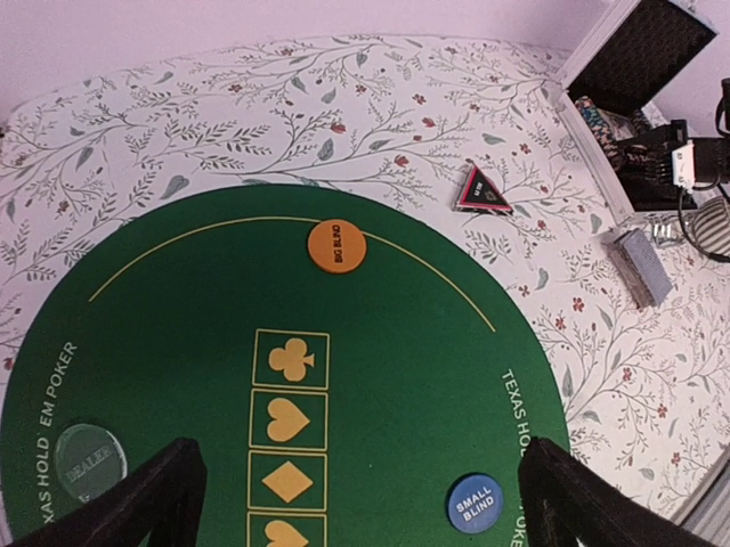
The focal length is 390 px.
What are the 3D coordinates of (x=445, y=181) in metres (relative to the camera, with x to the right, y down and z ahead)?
(0.085, -0.088, 0.380)

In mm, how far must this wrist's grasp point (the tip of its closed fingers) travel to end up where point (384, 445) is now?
189

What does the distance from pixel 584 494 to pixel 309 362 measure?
0.235 metres

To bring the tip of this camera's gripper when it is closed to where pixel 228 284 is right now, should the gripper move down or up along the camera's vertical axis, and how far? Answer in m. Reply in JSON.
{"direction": "up", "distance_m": 0.039}

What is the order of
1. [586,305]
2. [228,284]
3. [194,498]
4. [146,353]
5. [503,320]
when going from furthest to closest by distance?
[586,305], [503,320], [228,284], [146,353], [194,498]

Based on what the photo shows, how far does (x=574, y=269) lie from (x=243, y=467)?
1.185ft

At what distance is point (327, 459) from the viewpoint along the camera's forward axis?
0.253 meters

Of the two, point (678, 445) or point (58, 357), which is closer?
point (58, 357)

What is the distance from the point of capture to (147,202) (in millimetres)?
309

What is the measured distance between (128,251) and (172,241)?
0.041 m

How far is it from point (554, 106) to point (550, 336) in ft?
1.167

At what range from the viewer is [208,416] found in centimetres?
24.9

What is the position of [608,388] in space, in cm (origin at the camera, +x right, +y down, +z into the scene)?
(24.5, 11.9, 32.1)

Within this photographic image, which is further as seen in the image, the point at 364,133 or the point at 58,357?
the point at 364,133

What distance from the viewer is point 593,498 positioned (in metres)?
0.060

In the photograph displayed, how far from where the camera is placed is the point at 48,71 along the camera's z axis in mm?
316

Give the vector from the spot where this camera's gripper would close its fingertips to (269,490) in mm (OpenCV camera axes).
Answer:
(-64, 103, 142)

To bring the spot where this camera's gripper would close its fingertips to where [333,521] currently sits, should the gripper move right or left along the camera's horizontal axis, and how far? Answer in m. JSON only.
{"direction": "left", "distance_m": 0.020}

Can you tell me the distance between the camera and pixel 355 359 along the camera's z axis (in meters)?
0.288

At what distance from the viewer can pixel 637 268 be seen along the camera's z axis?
13.84 inches

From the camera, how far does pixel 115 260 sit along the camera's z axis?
28.0 centimetres

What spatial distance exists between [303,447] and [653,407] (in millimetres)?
362

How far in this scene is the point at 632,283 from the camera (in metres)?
0.361

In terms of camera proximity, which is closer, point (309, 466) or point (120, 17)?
point (309, 466)

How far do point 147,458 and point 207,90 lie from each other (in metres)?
0.364

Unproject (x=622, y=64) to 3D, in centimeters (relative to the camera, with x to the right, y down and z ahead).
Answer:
(37.7, -29.5, 42.2)

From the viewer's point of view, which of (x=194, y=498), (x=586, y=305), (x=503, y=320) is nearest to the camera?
(x=194, y=498)
